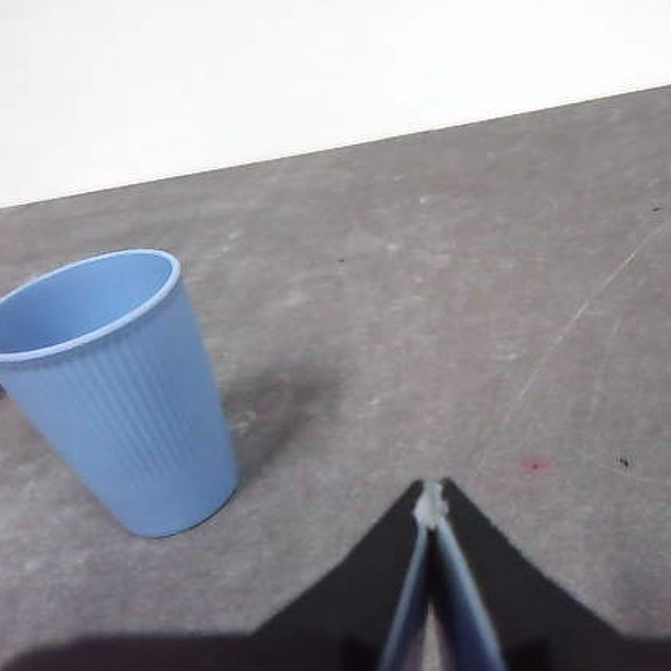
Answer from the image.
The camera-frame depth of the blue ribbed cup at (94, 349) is 0.251m.
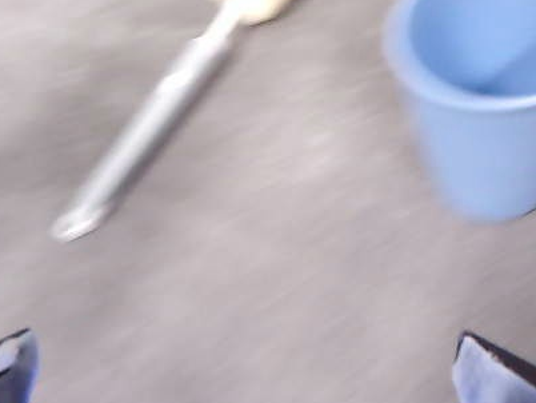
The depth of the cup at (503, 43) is 0.269m.
